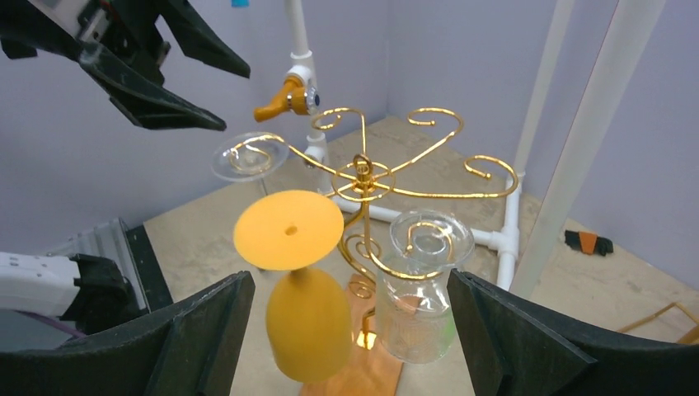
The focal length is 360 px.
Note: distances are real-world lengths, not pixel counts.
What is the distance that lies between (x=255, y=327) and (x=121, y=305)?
0.190 metres

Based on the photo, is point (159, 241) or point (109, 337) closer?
point (109, 337)

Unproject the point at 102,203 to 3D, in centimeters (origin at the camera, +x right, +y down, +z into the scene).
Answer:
(-51.5, 0.1, 71.8)

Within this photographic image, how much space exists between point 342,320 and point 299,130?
66.6 cm

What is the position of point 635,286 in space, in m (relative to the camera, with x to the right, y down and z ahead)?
(0.463, 0.138, 0.585)

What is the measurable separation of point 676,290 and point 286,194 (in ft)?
2.180

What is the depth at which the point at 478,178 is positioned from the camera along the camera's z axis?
812 millimetres

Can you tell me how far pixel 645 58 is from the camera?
50.7cm

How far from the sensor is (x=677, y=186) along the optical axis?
0.541 metres

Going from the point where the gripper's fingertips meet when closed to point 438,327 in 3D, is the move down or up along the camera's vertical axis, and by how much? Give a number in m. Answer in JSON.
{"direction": "down", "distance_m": 0.057}

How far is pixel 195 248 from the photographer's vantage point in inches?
27.60

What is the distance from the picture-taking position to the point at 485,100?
76.1 cm

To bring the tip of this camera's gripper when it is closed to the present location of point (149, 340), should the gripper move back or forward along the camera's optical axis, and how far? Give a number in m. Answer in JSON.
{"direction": "back", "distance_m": 0.077}

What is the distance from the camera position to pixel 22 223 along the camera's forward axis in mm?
654

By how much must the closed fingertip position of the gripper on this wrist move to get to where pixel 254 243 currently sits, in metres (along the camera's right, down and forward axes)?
(-0.066, 0.001, 0.090)

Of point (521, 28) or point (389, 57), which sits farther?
point (389, 57)

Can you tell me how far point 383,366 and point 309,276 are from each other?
0.275 m

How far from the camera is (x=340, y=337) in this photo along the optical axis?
317 millimetres

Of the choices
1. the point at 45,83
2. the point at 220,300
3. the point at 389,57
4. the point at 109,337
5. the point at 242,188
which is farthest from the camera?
the point at 389,57

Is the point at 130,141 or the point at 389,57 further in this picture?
the point at 389,57

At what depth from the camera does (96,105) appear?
0.627m

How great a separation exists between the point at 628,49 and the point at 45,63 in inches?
29.84

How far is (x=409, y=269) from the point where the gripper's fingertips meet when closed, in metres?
0.095

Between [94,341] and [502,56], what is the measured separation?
76.7 cm

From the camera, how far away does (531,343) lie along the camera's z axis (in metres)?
0.079

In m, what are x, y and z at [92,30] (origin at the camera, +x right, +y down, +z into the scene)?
(-0.201, -0.132, 0.269)

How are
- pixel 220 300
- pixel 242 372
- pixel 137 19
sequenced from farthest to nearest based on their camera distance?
1. pixel 242 372
2. pixel 137 19
3. pixel 220 300
